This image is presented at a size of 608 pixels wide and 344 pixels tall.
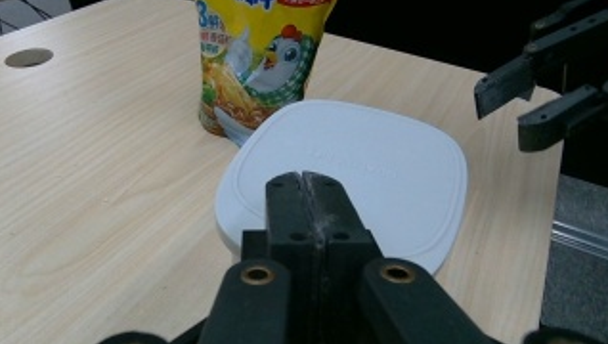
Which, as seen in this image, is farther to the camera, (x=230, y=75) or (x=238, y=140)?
(x=238, y=140)

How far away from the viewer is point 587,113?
258mm

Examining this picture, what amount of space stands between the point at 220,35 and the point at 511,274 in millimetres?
252

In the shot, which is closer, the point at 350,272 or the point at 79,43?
the point at 350,272

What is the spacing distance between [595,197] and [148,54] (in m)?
1.376

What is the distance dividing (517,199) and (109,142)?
31.8cm

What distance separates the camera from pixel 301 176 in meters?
0.121

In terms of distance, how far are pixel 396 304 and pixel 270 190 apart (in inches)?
1.98

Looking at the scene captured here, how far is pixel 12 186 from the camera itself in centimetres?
28.1

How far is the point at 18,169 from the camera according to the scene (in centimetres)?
29.5

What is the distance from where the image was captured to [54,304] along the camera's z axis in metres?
0.215

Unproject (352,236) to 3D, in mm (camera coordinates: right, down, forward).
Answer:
(9, 13, 83)

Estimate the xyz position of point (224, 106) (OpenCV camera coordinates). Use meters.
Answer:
(-0.063, -0.052, 0.325)

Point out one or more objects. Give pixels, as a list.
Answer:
- pale grey-white lid (345, 178)

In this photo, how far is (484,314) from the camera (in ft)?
0.783

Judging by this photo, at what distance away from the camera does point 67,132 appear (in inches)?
13.18

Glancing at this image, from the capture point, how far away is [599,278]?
1106 millimetres

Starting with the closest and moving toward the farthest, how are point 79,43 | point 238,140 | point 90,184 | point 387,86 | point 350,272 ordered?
1. point 350,272
2. point 90,184
3. point 238,140
4. point 387,86
5. point 79,43
